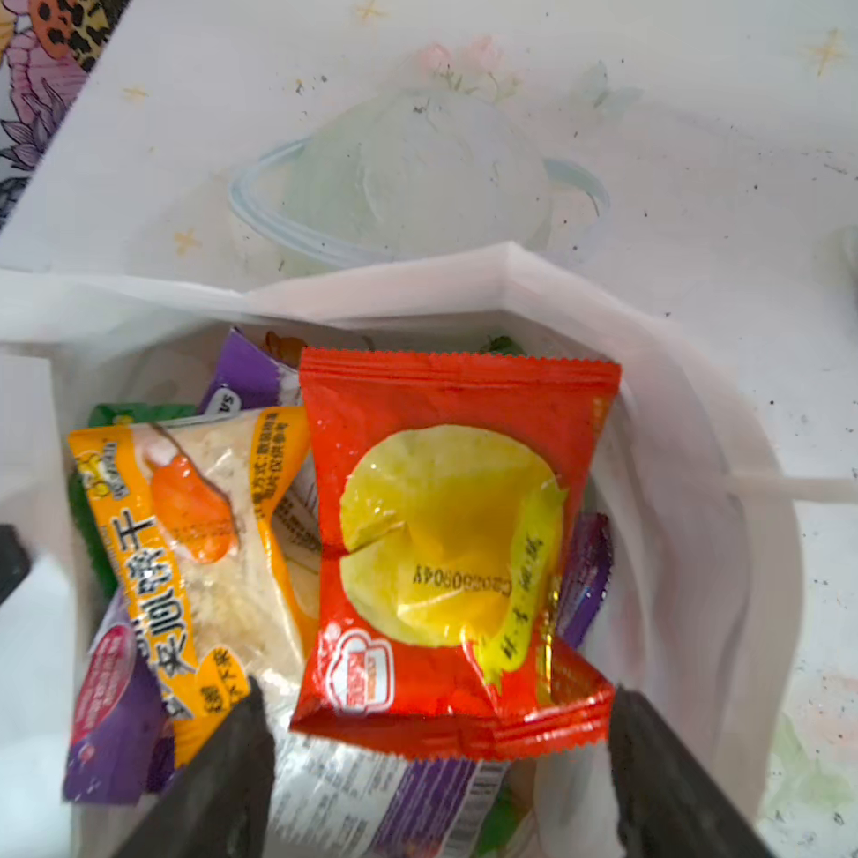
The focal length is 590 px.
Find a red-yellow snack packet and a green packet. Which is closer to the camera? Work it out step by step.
Red-yellow snack packet: pixel (452, 443), depth ≈ 14.6 cm
Green packet: pixel (117, 411), depth ≈ 18.9 cm
Depths: 14.6 < 18.9
Closer to the camera: red-yellow snack packet
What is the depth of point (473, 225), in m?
0.414
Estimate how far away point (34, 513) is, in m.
0.163
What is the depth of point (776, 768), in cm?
32.4
